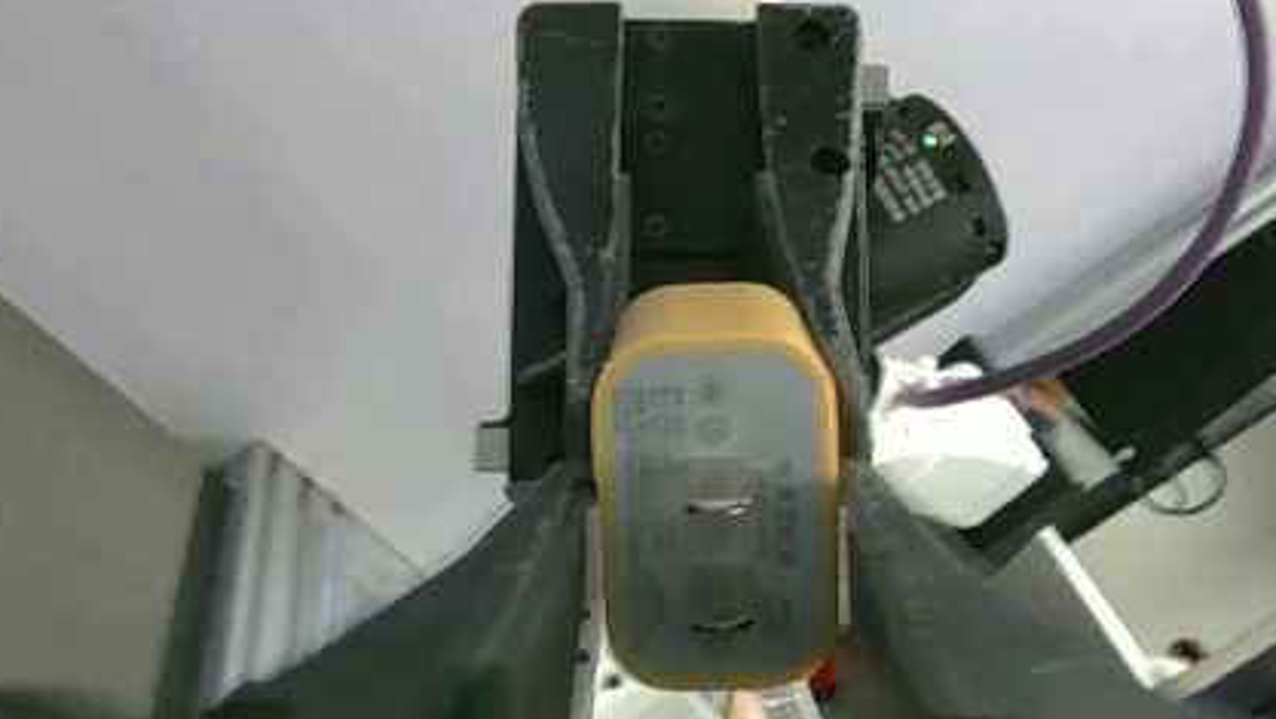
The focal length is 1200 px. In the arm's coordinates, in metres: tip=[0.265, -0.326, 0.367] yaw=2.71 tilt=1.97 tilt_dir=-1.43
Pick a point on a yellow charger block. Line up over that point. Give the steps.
Yellow charger block: at (711, 399)
Where the gripper would land: below the picture
Offset right in the picture ≈ -0.011 m
Offset up in the picture ≈ -0.013 m (measured in the arm's xy plane; from this camera angle, the point appears above the landing spot)
Picture right, in the arm's axes = (cos(yaw), sin(yaw)) = (cos(2.71), sin(2.71)) = (-0.908, 0.418)
Picture up, in the arm's axes = (-sin(yaw), cos(yaw)) = (-0.418, -0.908)
Move = offset right × picture right + offset up × picture up = -0.011 × (-0.908, 0.418) + (-0.013) × (-0.418, -0.908) = (0.015, 0.007) m
Target = tip + move = (0.265, -0.326) + (0.015, 0.007) = (0.280, -0.319) m
Distance to move = √(0.015² + 0.007²) = 0.017 m
Lined up to begin with (within 0.02 m)? 0.017 < 0.02, so yes
